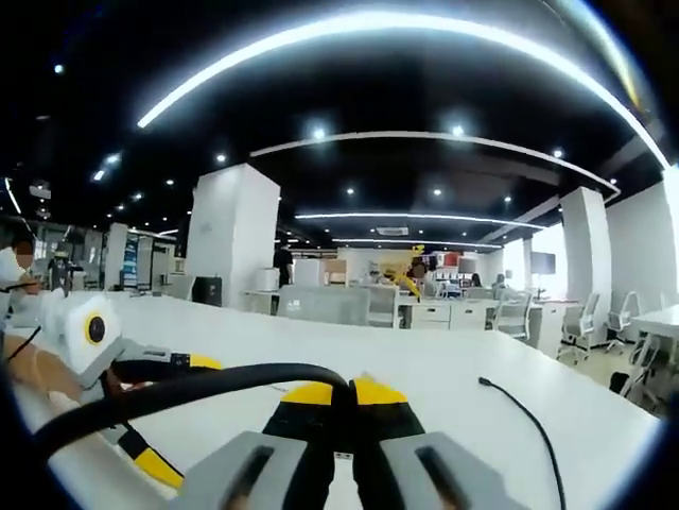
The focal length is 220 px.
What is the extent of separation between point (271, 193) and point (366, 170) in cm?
167.4

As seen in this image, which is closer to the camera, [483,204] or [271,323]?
[271,323]

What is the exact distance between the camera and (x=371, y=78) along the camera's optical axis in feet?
5.282

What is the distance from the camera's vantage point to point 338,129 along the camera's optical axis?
8.256 feet

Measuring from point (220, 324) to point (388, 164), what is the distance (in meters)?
3.449

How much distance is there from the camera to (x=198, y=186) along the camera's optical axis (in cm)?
292.5

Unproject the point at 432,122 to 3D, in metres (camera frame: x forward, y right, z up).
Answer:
(2.164, 1.109, 1.811)

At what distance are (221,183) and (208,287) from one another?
5.145 ft

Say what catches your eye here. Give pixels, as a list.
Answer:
- thick cable (202, 388)

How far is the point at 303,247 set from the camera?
5432 mm

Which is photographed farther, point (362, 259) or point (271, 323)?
point (362, 259)

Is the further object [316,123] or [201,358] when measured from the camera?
[316,123]

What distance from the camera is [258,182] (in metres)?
3.087

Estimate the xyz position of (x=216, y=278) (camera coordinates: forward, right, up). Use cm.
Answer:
(250.2, -156.9, -11.3)

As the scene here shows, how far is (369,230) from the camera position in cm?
515.3

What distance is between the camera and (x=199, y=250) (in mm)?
2818

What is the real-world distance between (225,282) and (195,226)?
1.102 m

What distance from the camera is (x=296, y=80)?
1.650m
